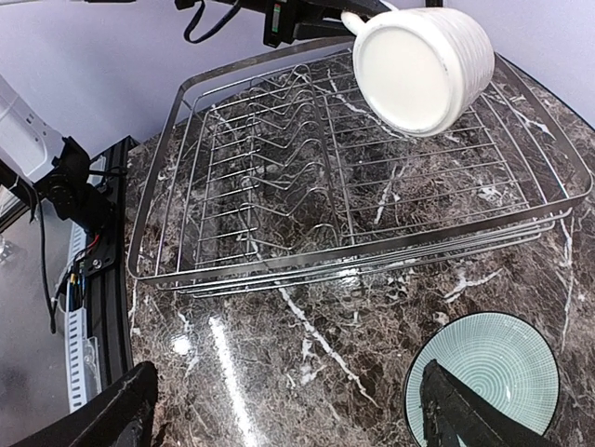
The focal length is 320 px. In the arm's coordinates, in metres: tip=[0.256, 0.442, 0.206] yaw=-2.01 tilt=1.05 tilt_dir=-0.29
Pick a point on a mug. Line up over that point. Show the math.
Mug: pixel (424, 60)
Where the gripper would land: (345, 400)
Offset right in the image ≈ 0.094 m
Offset up in the image ≈ 0.189 m
Image right, in the arm's axes = (cos(yaw), sin(yaw)) = (cos(-2.01), sin(-2.01)) = (-0.425, -0.905)
Image up, in the arm's axes = (-sin(yaw), cos(yaw)) = (0.905, -0.425)
Move = offset right * image right + offset up * image up = 0.094 * (-0.425, -0.905) + 0.189 * (0.905, -0.425) = (0.131, -0.165) m
Target = tip + move = (0.256, 0.442) + (0.131, -0.165) = (0.387, 0.277) m
Distance to move = sqrt(0.131^2 + (-0.165)^2) = 0.211 m
Lined up before moving (within 0.02 m)? 0.211 >= 0.02, so no
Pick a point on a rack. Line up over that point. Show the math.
Rack: pixel (284, 186)
Where the gripper would land: (345, 400)
Offset right in the image ≈ -0.057 m
Offset up in the image ≈ 0.249 m
Image right, in the arm's axes = (cos(yaw), sin(yaw)) = (cos(-2.01), sin(-2.01)) = (-0.425, -0.905)
Image up, in the arm's axes = (-sin(yaw), cos(yaw)) = (0.905, -0.425)
Move = offset right * image right + offset up * image up = -0.057 * (-0.425, -0.905) + 0.249 * (0.905, -0.425) = (0.250, -0.054) m
Target = tip + move = (0.256, 0.442) + (0.250, -0.054) = (0.506, 0.388) m
Distance to move = sqrt(0.250^2 + (-0.054)^2) = 0.256 m
Lined up before moving (within 0.02 m)? 0.256 >= 0.02, so no
